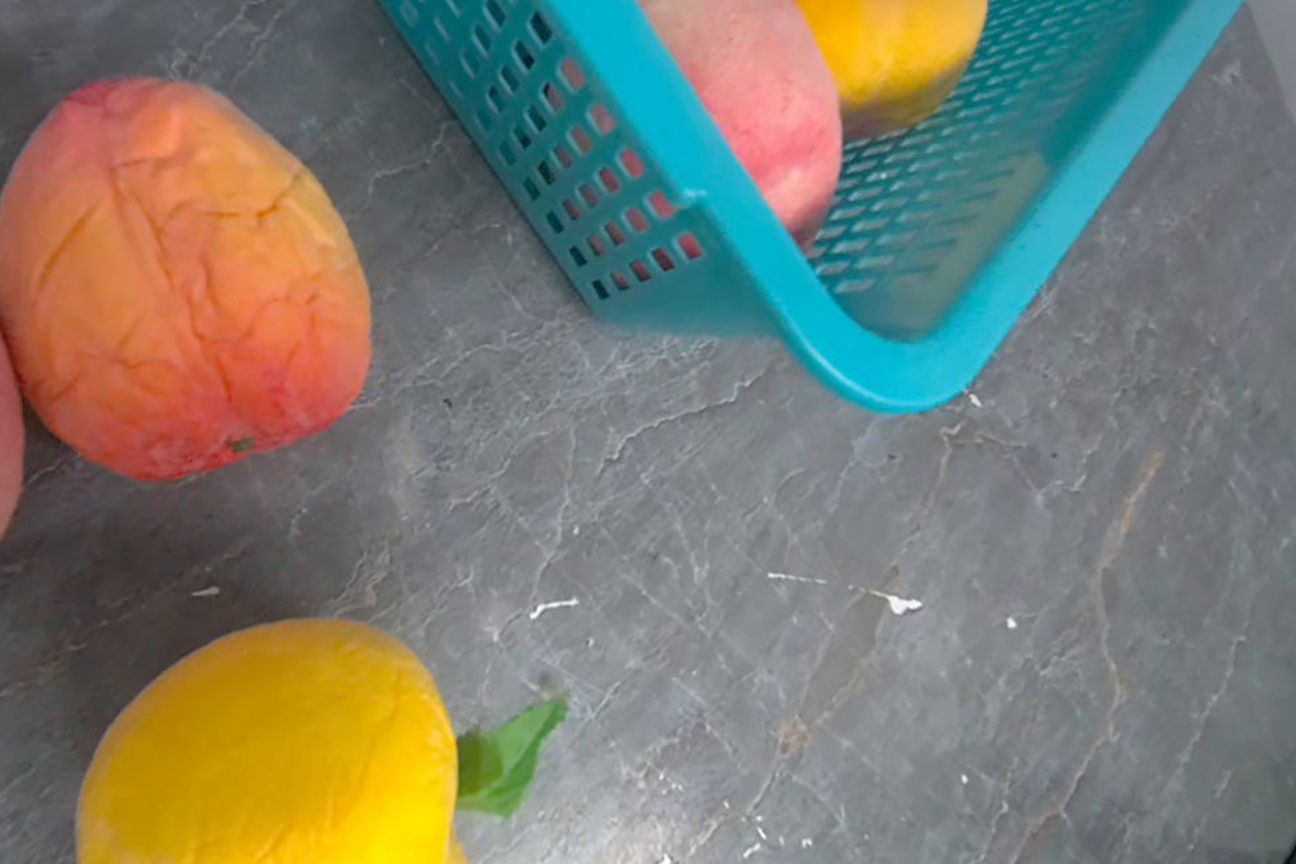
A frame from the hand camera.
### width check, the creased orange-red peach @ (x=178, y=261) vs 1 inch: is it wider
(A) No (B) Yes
B

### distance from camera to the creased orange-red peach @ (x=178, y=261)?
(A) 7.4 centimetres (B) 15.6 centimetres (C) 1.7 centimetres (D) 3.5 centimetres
B

